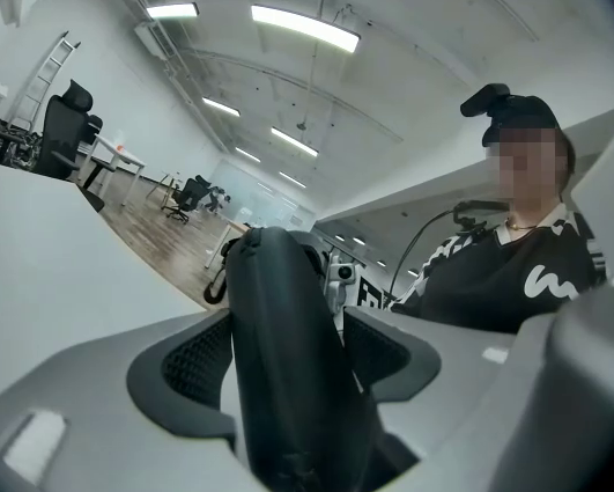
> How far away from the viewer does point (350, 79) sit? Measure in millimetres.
It's about 1862 millimetres away.
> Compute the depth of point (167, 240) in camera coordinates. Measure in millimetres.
Maybe 2122 millimetres.
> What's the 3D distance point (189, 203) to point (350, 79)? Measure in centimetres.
367.8 centimetres or so.
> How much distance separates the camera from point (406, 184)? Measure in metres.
Depth: 1.801 metres.
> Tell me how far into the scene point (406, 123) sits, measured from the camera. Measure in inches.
Roughly 85.3 inches from the viewpoint.
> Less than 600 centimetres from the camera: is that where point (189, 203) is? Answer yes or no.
yes
